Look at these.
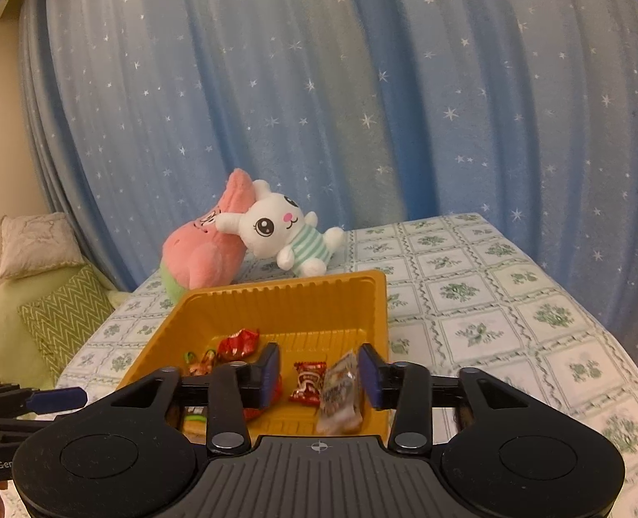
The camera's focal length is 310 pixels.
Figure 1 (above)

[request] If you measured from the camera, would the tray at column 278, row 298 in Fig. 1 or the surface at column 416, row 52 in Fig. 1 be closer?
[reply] the tray at column 278, row 298 in Fig. 1
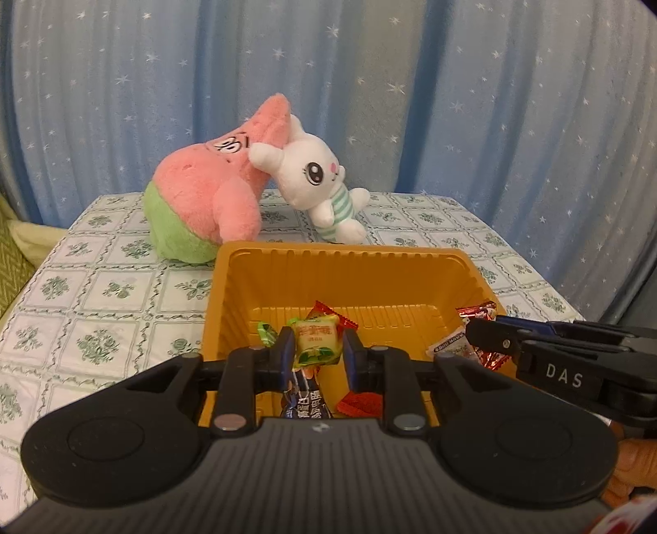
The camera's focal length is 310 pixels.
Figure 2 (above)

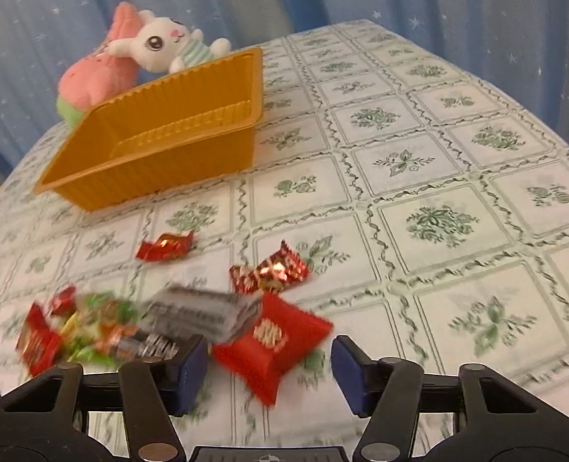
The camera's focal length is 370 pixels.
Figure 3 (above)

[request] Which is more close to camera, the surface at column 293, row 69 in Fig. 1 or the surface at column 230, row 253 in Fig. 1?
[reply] the surface at column 230, row 253 in Fig. 1
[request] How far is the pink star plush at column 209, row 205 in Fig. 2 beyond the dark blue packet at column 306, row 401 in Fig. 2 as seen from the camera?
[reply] 9.3 centimetres
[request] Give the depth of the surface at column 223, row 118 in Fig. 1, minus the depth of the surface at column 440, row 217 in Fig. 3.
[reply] 52.6 centimetres
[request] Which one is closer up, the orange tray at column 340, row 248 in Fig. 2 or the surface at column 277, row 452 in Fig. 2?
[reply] the surface at column 277, row 452 in Fig. 2
